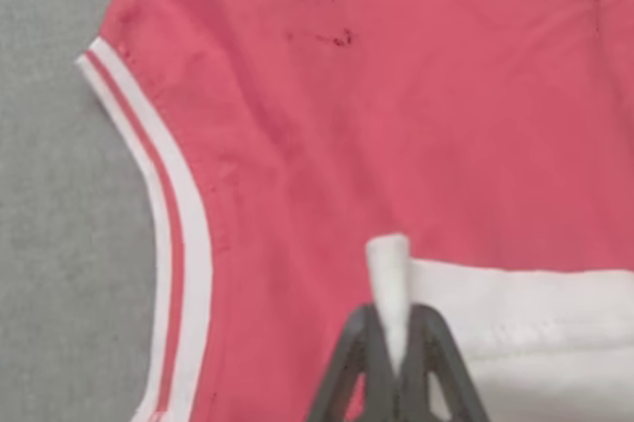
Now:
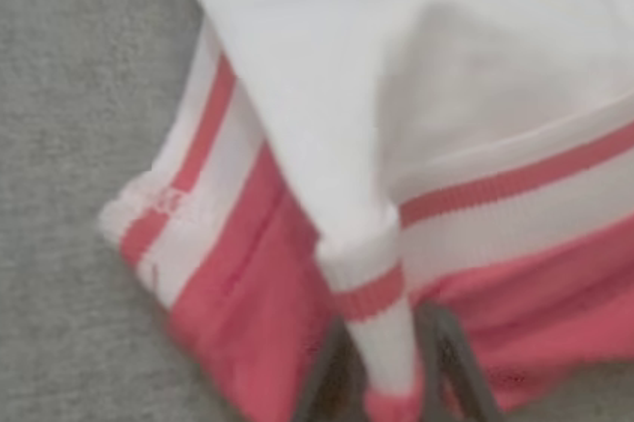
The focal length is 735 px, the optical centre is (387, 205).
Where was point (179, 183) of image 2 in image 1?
[158, 408]
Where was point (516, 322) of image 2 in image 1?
out of view
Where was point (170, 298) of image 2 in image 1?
out of view
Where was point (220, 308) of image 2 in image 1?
out of view
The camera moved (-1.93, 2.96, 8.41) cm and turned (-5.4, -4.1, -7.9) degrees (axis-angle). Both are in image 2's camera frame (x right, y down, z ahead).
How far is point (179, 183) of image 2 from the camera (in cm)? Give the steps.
Match in image 1: (158, 408)
Lens distortion: small
Without the rotation = (158, 408) rotated by (5.4, 4.1, 7.9) degrees = (198, 304)
Disparity in y = 304 - 183 = 121 px
Pixels from centre = 304 - 205 = 99 px
Depth = (focal length * move down - pixels from centre * move ahead) / disparity = (735 * 2.96 - 99 * 8.41) / 121 = (2175.6 - 832.59) / 121 = 1343.01 / 121 = 11.1 cm
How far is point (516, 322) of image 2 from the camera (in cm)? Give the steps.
Match in image 1: out of view, so can't triangulate
Depth ~ 10.8 cm
